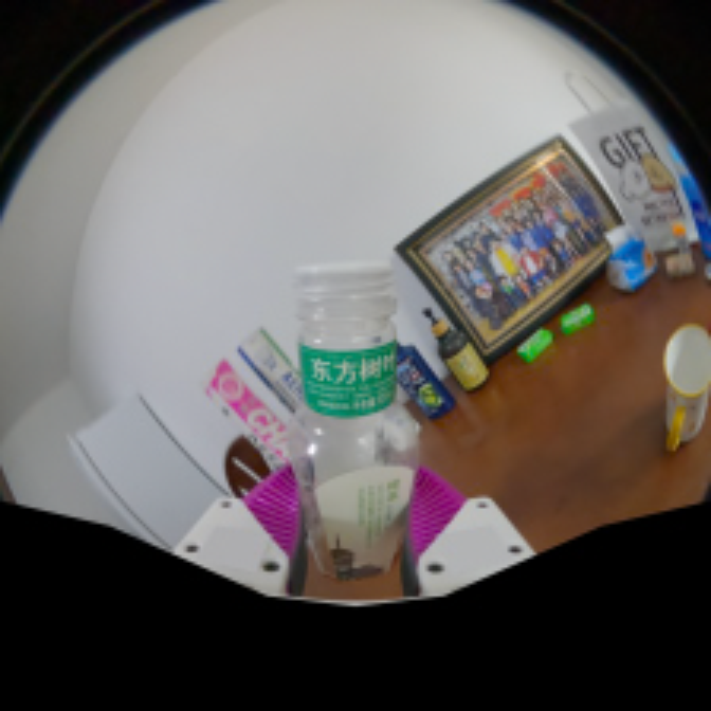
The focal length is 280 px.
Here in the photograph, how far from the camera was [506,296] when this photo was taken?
21.56 inches

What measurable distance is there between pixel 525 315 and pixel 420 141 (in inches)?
19.40

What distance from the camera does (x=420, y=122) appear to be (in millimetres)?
494

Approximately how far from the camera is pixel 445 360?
0.544 m

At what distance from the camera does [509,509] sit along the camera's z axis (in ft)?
0.881

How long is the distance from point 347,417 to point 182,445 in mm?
1385

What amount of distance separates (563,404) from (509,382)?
0.517 ft

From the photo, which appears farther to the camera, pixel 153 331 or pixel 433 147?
pixel 153 331

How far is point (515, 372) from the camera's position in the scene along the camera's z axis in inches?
19.27

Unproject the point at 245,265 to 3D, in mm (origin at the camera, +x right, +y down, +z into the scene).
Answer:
(-316, -252, 715)

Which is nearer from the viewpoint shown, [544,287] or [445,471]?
[445,471]

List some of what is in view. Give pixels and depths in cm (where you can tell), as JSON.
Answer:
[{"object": "wooden table", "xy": [588, 398], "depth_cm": 29.2}, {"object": "white wall", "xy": [223, 192], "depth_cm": 64.4}, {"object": "pale cup", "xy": [690, 382]}, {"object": "water bottle", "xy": [353, 398]}, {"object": "white box marked GIFT", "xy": [636, 153]}]

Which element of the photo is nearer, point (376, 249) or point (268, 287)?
point (376, 249)

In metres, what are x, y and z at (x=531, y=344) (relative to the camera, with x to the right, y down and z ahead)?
(0.352, -0.019, 0.480)

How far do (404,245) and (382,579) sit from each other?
2.056 ft

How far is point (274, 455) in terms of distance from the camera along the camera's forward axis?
424 mm

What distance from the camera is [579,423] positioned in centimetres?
27.8

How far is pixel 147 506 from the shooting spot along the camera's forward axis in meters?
0.827
